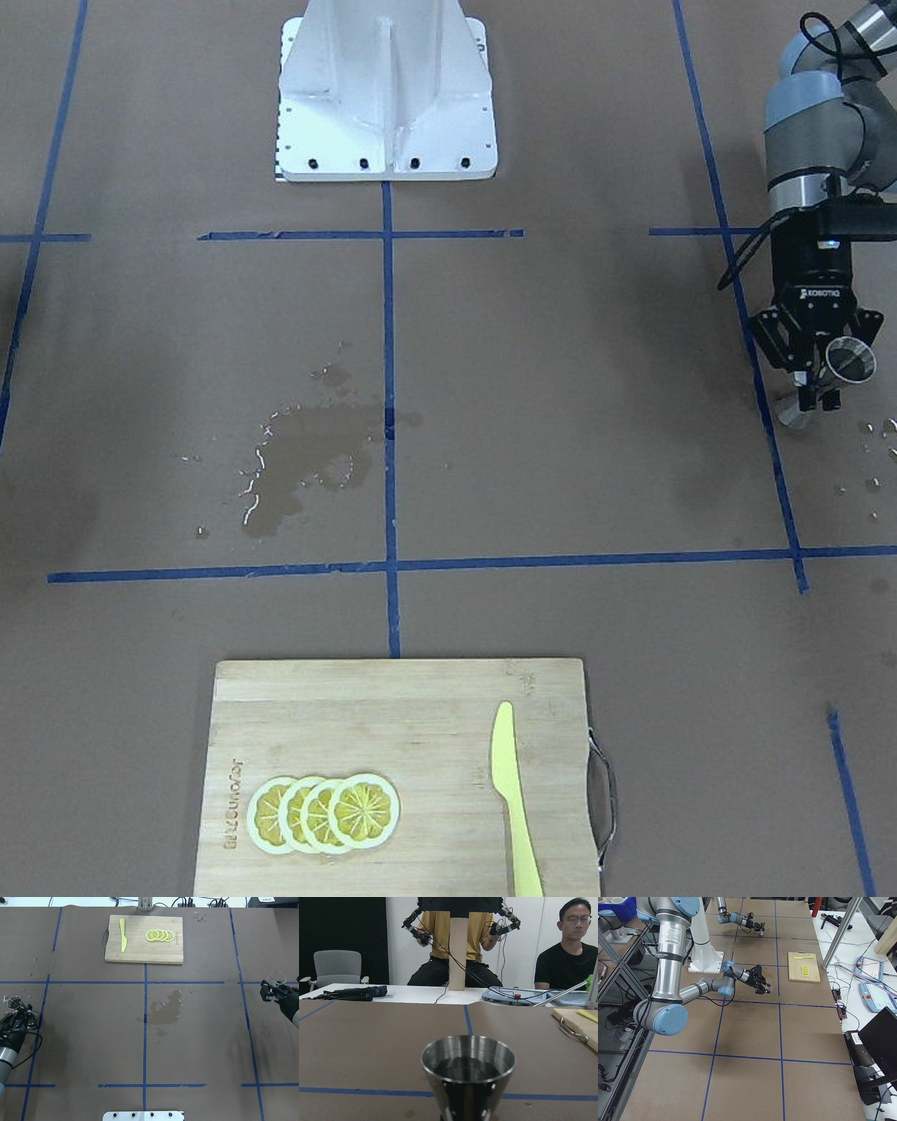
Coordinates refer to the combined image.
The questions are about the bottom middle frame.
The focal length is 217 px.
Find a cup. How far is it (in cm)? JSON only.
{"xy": [468, 1076], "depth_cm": 12.8}
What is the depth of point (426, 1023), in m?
0.519
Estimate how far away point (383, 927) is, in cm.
223.7
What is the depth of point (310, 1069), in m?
0.332
